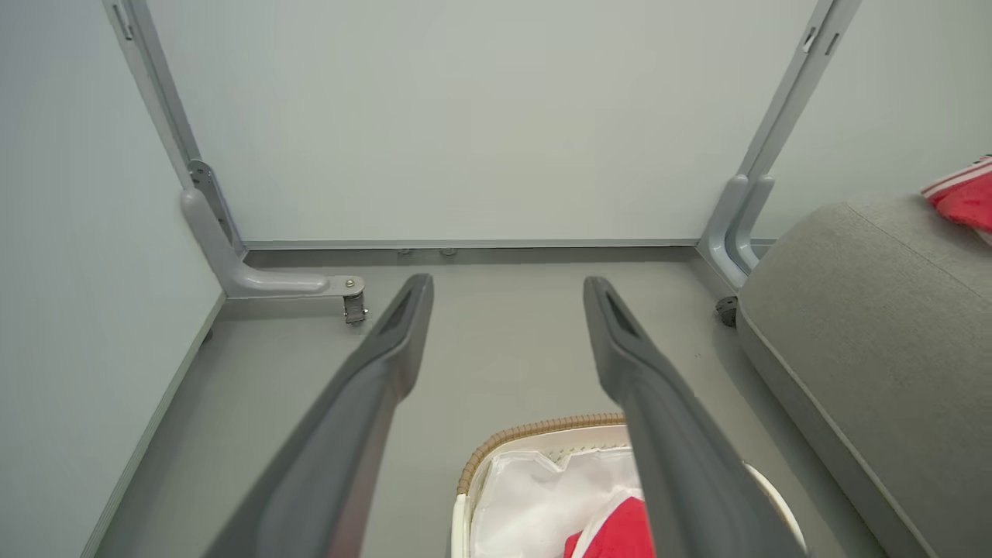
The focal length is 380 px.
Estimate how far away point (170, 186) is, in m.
0.463
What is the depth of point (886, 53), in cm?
62.5
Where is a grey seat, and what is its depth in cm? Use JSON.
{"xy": [866, 311], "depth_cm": 42.7}
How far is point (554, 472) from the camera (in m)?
0.418
